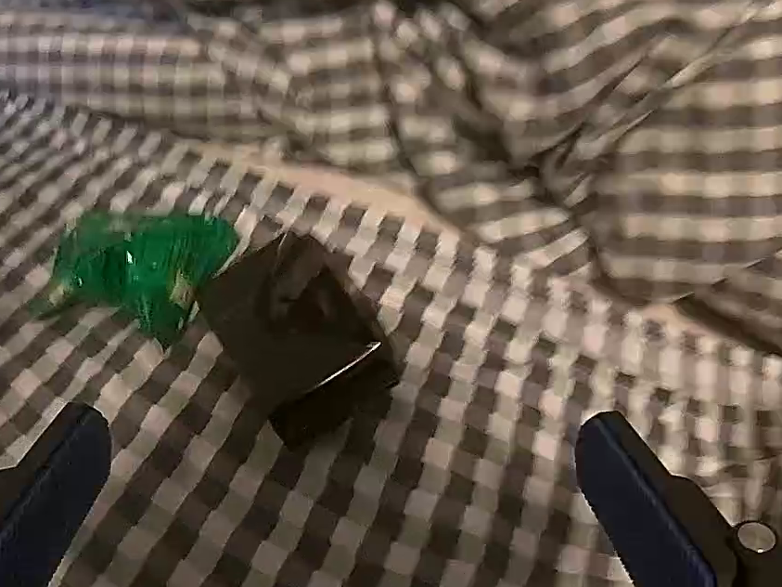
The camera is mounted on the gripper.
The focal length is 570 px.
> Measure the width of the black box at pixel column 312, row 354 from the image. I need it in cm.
4.7 centimetres
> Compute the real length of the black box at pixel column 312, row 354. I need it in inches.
2.7 inches
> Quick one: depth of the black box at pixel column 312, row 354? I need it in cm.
17.8 centimetres
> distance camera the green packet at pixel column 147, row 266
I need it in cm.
20.2 centimetres
